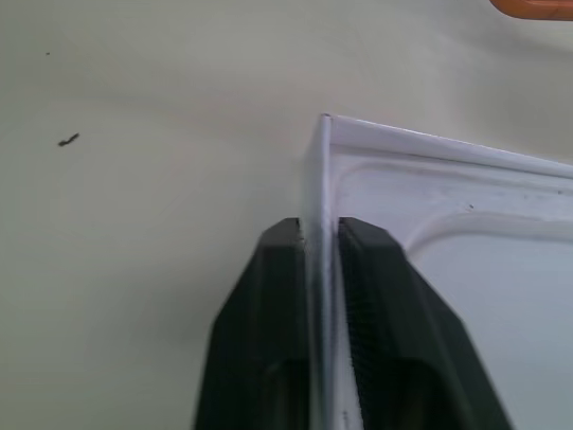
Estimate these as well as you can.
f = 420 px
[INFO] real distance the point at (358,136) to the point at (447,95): 2 inches.
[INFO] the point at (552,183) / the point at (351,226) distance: 3 inches.
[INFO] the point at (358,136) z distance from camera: 4 inches.
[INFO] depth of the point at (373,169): 4 inches.
